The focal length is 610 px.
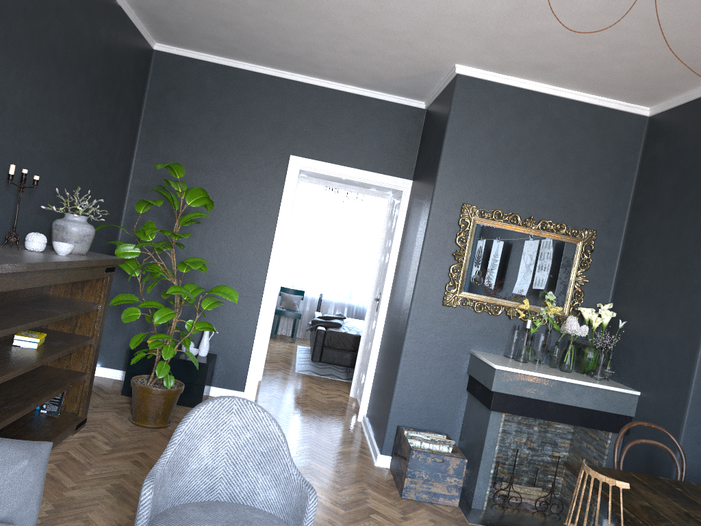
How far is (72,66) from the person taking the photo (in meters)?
3.83

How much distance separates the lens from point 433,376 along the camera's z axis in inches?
178

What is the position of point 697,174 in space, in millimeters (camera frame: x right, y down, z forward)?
(2202, -623, 3848)

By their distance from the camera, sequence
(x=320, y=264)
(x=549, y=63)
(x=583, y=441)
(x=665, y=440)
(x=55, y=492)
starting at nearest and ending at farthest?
(x=55, y=492), (x=665, y=440), (x=549, y=63), (x=583, y=441), (x=320, y=264)

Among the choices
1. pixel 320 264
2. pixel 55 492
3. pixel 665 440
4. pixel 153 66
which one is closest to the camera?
pixel 55 492

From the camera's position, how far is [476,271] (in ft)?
14.7

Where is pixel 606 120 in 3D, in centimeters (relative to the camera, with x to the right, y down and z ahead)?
(192, -114, 455)

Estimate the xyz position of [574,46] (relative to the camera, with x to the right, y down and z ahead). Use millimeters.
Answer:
(1367, -1380, 3701)

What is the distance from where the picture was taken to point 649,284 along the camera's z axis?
4.14 metres

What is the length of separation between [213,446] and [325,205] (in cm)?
783

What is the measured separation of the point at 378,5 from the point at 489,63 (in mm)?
1008

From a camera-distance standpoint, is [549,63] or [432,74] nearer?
[549,63]

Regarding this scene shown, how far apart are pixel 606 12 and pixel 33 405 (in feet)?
12.1

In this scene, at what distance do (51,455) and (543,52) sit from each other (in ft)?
12.8

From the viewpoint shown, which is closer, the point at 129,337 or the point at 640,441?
the point at 640,441

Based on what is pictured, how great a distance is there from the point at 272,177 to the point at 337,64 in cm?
116

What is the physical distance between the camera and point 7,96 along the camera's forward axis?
3141mm

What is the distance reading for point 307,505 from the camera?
7.49 ft

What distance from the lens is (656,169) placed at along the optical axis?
4.33 meters

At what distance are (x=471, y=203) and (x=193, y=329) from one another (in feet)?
7.33

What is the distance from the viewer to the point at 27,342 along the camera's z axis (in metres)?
3.44

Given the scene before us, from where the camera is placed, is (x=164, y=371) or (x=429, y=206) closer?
(x=164, y=371)

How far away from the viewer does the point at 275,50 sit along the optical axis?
4.91 m
